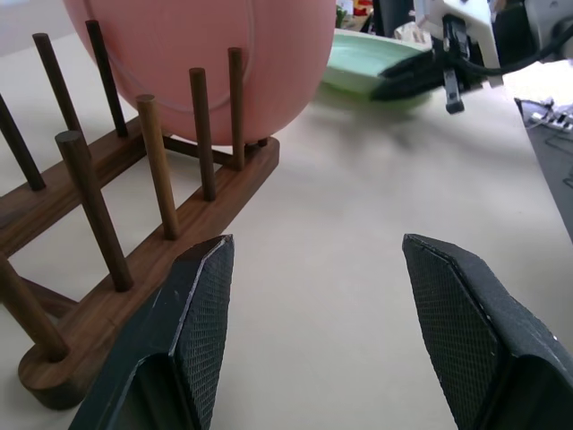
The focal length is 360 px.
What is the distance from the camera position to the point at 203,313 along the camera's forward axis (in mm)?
73

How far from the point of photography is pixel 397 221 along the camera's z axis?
23.1 centimetres

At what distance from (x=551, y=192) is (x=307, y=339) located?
0.239 meters

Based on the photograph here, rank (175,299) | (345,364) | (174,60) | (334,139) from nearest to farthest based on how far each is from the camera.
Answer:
(175,299) → (345,364) → (174,60) → (334,139)

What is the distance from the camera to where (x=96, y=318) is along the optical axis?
148 millimetres

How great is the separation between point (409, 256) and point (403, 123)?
10.98 inches

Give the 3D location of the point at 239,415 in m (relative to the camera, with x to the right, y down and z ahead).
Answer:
(-0.018, 0.076, 0.135)

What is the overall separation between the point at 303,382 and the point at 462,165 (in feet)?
0.762

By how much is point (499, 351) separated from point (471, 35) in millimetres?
282

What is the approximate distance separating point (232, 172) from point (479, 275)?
0.184 meters

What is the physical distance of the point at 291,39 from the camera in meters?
0.184

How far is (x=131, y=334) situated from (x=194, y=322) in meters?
0.011

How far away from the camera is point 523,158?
0.312 metres

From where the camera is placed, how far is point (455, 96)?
0.285m

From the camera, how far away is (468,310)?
6.7 centimetres

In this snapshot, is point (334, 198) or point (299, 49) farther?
point (334, 198)

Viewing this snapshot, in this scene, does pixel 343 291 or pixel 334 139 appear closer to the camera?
pixel 343 291

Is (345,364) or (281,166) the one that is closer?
(345,364)

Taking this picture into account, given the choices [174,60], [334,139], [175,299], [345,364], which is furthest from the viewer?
[334,139]

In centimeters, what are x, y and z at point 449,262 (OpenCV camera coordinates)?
(3.5, 1.0, 7.6)

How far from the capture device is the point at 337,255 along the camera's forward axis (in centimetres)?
20.4

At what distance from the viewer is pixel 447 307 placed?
7.6 centimetres

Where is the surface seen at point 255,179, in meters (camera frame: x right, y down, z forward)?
(-0.020, -0.025, 0.241)
